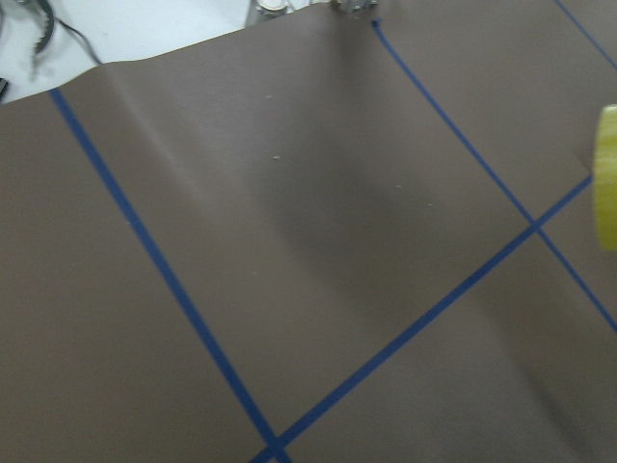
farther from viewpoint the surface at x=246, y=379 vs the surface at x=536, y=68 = surface at x=536, y=68
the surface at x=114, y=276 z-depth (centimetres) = 39.3
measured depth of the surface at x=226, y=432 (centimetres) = 37.2
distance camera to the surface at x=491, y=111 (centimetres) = 61.7
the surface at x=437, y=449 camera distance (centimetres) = 41.7
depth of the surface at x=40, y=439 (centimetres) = 33.3
